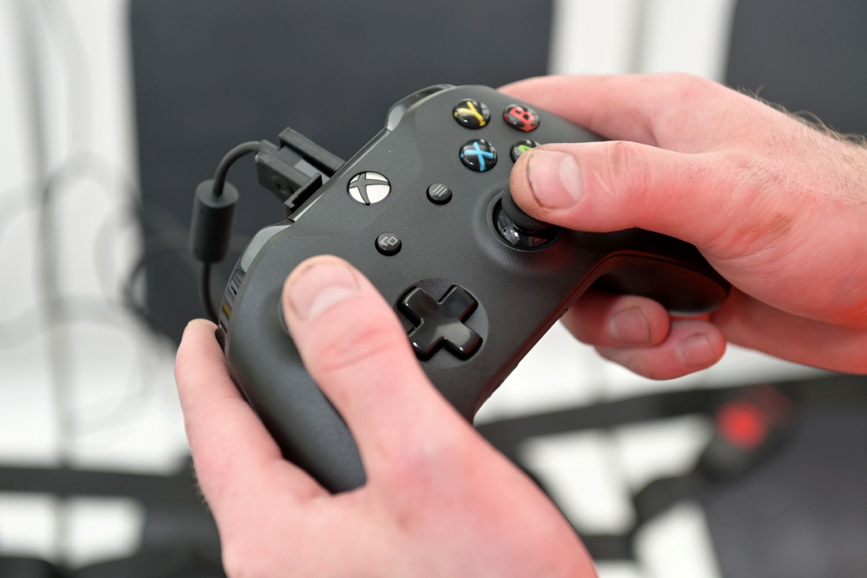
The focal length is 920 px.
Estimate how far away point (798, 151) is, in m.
0.308
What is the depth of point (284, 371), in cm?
24.7
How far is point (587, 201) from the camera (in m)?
0.265
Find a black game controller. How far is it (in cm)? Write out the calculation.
Location: (420, 258)
Edge pixels: (208, 301), (689, 245)
Size in the image = sqrt((689 - 208)^2 + (301 - 245)^2) = 484 px
Actual size: about 14.5 cm
Depth = focal length * actual size / size in the image = 920 * 14.5 / 484 = 27.6 cm
